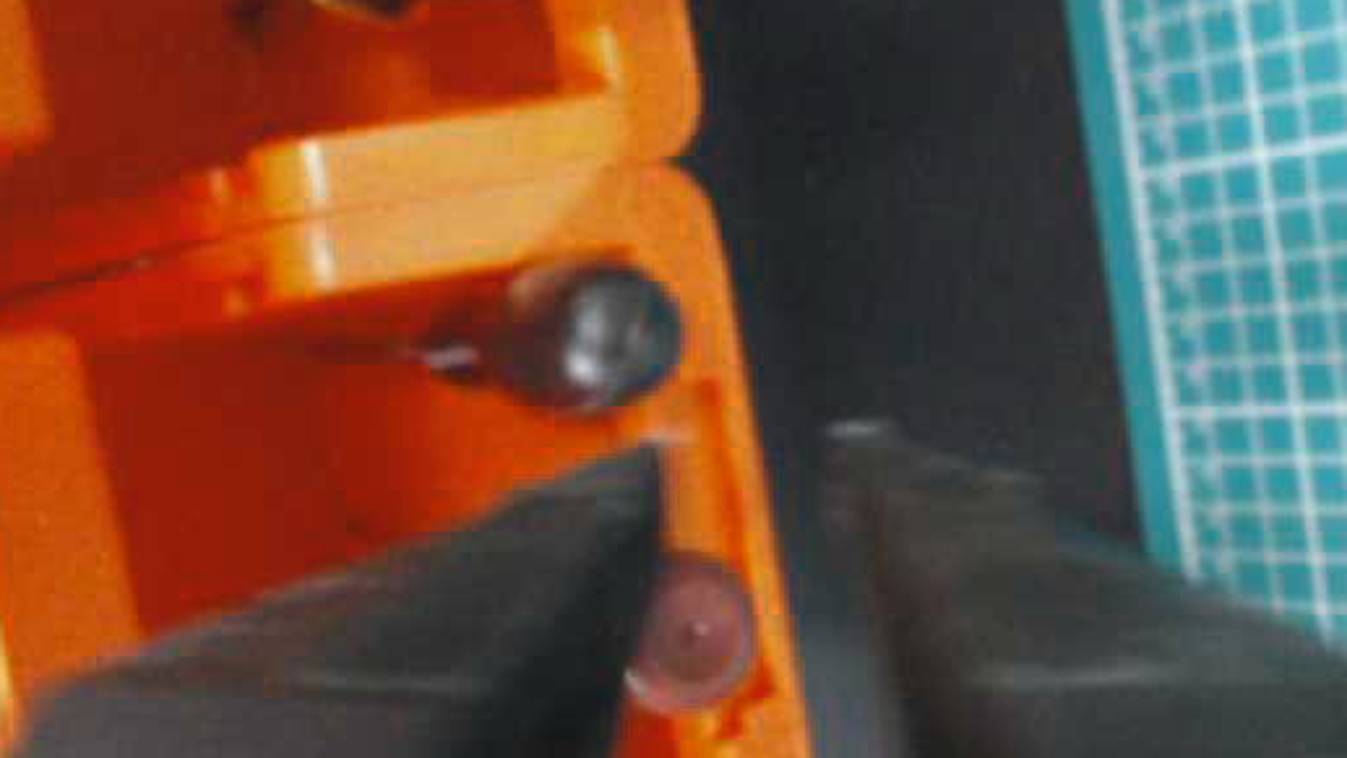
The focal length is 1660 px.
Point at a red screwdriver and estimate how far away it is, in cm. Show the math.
Position in the image: (689, 642)
Edges: (676, 711), (726, 569)
Apparent span = √((726 − 676)² + (711 − 569)²) = 151 px
True span ≈ 1.8 cm
Depth = focal length × true span / apparent span = 1660 × 1.8 / 151 = 19.8 cm
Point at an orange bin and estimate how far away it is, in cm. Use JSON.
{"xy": [285, 199], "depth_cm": 21.5}
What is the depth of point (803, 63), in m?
0.411
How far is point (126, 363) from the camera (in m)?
0.338
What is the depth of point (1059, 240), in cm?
36.3
